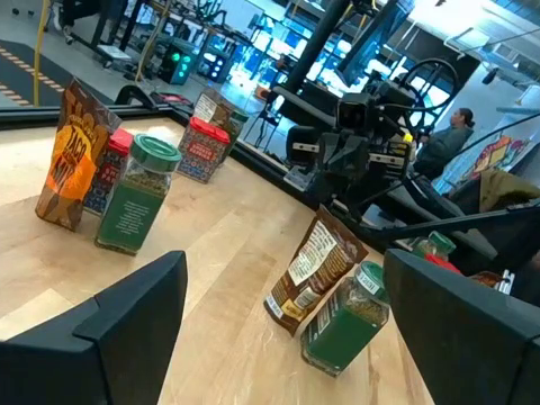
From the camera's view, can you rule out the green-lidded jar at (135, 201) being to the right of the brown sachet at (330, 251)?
yes
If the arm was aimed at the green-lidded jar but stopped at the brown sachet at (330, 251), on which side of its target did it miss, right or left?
right
